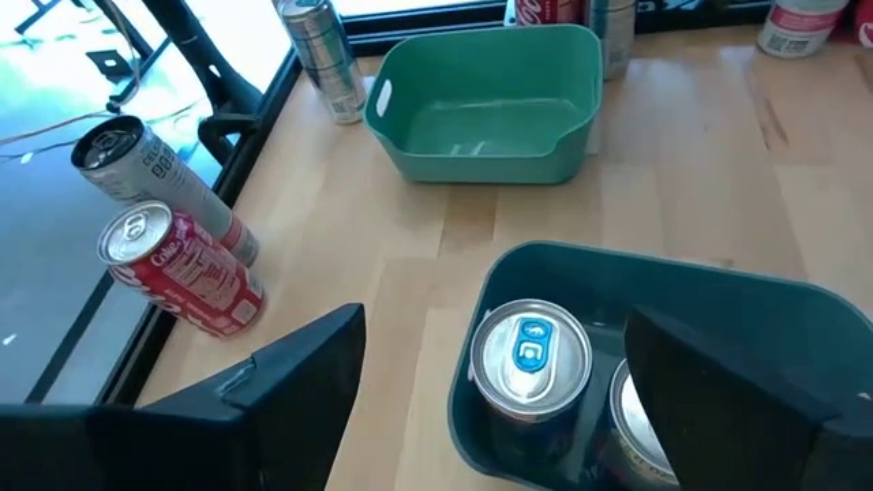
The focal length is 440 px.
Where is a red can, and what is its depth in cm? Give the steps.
Position in the image: (165, 258)
Edge pixels: (112, 222), (256, 312)
Apparent size = √((256 − 112)² + (312 − 222)²) = 170 px
True size ≈ 12.6 cm
Depth = focal length × true size / apparent size = 440 × 12.6 / 170 = 32.6 cm
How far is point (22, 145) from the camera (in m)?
2.348
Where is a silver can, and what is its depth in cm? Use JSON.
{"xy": [647, 464], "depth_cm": 19.6}
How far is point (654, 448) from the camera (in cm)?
19.3
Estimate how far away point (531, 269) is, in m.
0.299
